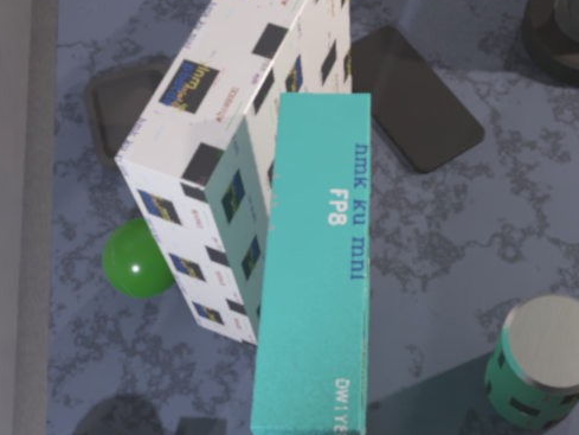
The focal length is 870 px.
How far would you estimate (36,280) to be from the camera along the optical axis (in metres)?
1.661

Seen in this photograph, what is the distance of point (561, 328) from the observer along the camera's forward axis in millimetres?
602

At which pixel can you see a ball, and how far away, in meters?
(136, 261), 0.704 meters

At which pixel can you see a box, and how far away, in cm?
[232,114], 50.2 cm

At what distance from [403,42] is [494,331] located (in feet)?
0.994

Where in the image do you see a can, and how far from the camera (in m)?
(545, 360), 0.593 m

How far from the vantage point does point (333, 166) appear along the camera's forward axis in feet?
1.523

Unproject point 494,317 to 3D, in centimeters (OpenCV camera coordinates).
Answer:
(17.2, 8.3, 72.4)

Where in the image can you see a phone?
(411, 101)

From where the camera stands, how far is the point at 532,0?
826mm

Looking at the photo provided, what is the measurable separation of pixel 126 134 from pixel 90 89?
60 mm

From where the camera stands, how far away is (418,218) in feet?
2.528

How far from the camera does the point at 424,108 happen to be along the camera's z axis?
0.812m

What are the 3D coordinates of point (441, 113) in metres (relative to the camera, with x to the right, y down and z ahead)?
(0.142, -0.098, 0.808)

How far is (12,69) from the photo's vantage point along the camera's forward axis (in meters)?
1.777

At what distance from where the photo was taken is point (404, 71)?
2.732 feet
